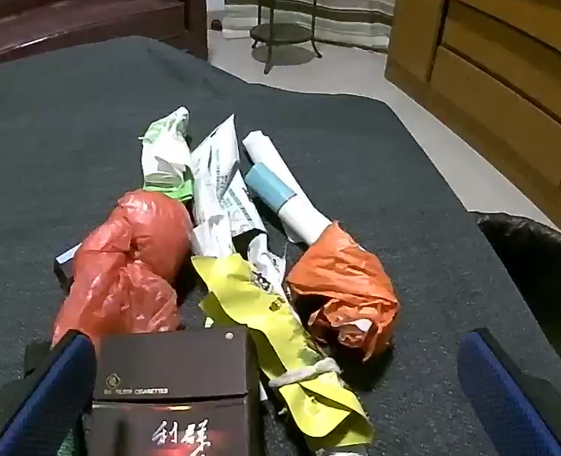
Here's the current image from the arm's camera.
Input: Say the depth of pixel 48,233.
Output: Pixel 48,233 sits about 23.8 cm away.
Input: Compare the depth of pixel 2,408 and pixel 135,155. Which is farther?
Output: Pixel 135,155, it's more distant.
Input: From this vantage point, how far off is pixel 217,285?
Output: Depth: 16.3 cm.
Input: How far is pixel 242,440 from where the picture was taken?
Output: I'd estimate 12.2 cm.
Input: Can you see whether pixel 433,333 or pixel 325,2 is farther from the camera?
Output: Pixel 325,2, I'd say.
